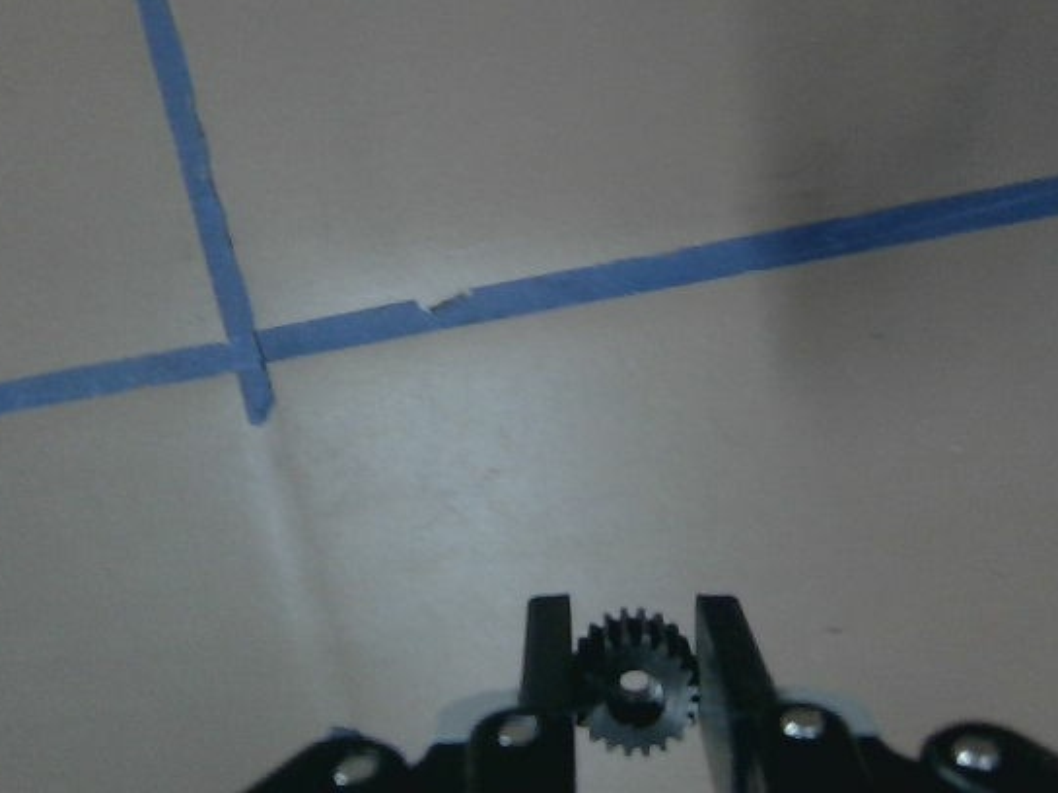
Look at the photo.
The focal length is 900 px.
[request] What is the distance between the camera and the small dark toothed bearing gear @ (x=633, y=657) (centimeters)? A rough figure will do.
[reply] Estimated at 14 cm.
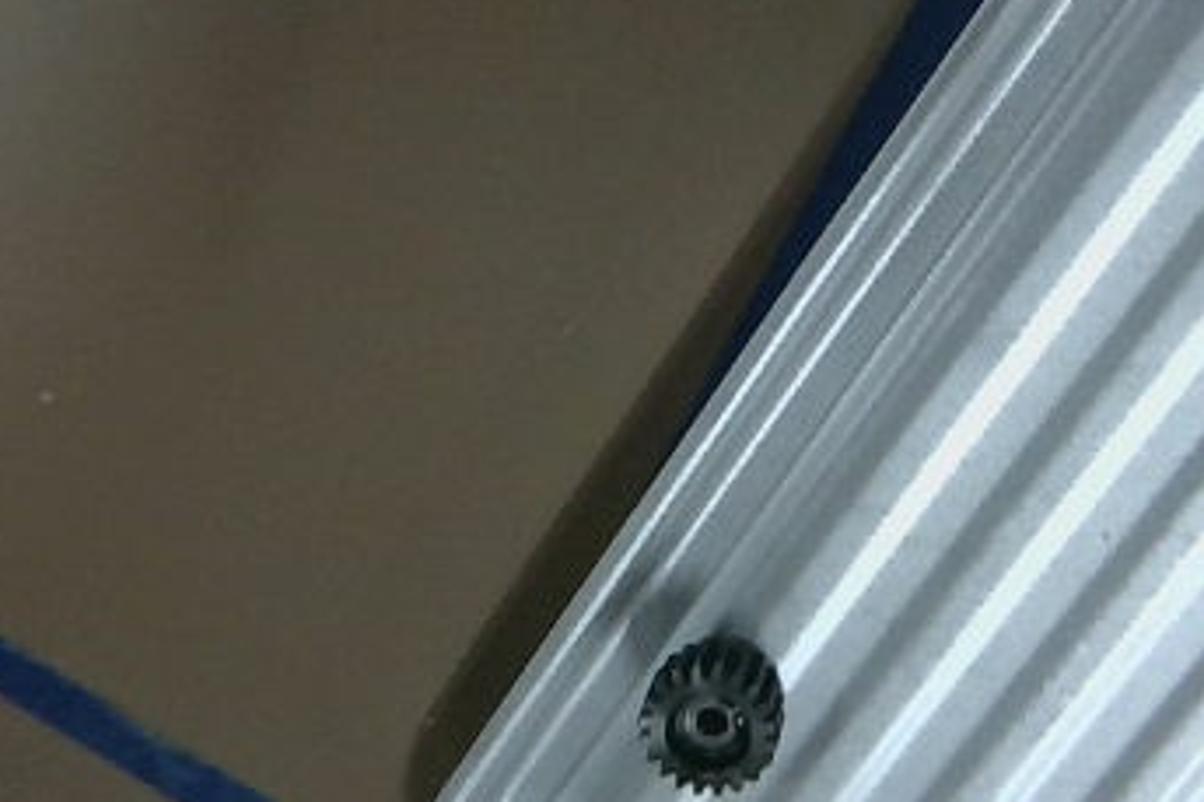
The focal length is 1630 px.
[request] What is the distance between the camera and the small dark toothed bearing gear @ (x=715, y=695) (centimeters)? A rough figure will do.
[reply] Estimated at 25 cm.
